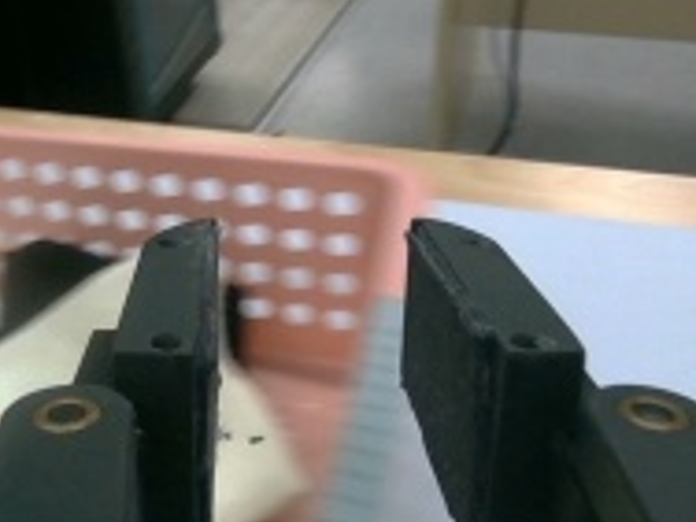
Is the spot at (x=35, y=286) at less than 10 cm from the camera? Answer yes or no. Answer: No.
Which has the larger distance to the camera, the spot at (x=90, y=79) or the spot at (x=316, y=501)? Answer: The spot at (x=90, y=79).
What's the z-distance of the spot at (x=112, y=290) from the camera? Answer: About 22.5 cm.
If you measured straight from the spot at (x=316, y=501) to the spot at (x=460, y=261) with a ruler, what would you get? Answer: About 16.4 cm.
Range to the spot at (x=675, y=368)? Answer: About 29.9 cm.
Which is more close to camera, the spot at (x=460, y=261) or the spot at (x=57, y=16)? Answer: The spot at (x=460, y=261).
